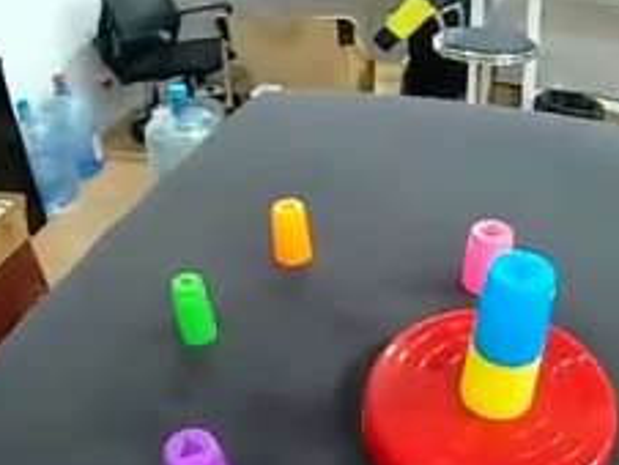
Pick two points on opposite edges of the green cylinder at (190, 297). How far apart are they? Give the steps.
Physical size ≈ 5.9 cm
Endpoints: (184, 273), (202, 342)
Size in pixels = √((202 - 184)² + (342 - 273)²) = 71 px
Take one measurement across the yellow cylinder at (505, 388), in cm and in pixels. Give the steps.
Physical size ≈ 4.7 cm
Endpoints: (460, 380), (533, 393)
Size in pixels = √((533 - 460)² + (393 - 380)²) = 74 px
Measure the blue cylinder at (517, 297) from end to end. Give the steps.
Physical size ≈ 6.6 cm
Endpoints: (506, 364), (525, 253)
Size in pixels = √((525 - 506)² + (364 - 253)²) = 113 px
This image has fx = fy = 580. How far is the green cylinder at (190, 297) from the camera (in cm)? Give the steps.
Depth = focal length × physical size / size in pixels = 580 × 5.9 / 71 = 48.2 cm
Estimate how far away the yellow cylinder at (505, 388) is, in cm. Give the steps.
Depth = focal length × physical size / size in pixels = 580 × 4.7 / 74 = 36.8 cm
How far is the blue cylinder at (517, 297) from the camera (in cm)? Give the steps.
Depth = focal length × physical size / size in pixels = 580 × 6.6 / 113 = 33.9 cm
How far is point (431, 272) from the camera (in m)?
0.539
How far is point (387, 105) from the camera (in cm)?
93.4
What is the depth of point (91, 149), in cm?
244.7
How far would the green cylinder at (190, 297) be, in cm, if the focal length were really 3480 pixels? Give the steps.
Depth = focal length × physical size / size in pixels = 3480 × 5.9 / 71 = 289.2 cm
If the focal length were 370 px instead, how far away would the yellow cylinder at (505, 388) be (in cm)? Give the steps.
Depth = focal length × physical size / size in pixels = 370 × 4.7 / 74 = 23.5 cm
